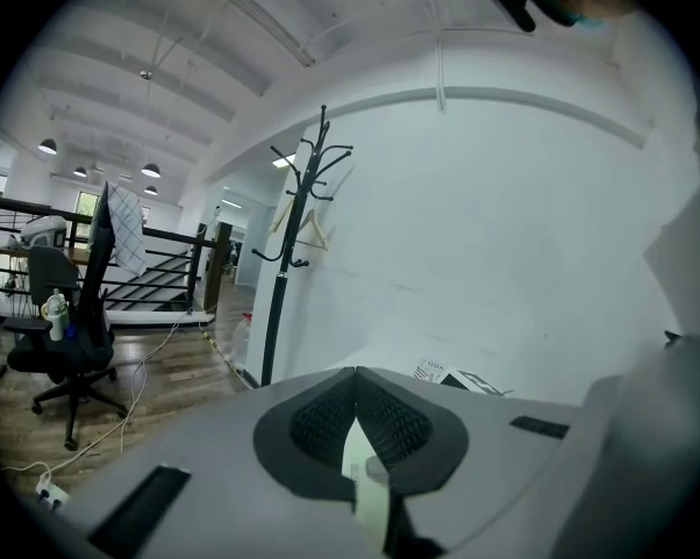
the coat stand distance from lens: 0.719 m
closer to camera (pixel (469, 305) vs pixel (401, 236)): pixel (469, 305)
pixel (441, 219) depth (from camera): 0.642 m
